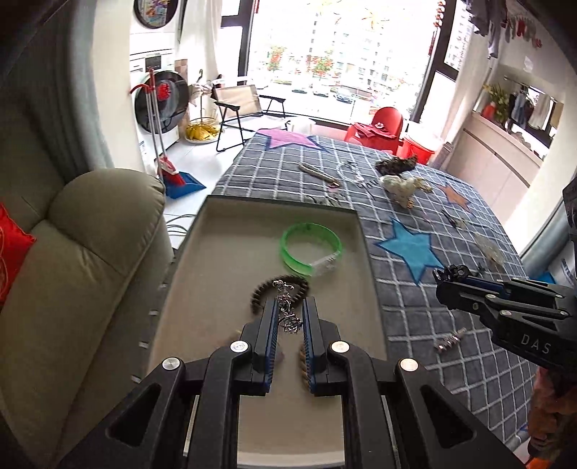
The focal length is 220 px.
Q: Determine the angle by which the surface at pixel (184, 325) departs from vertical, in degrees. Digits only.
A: 87
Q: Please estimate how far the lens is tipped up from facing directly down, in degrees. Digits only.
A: 45
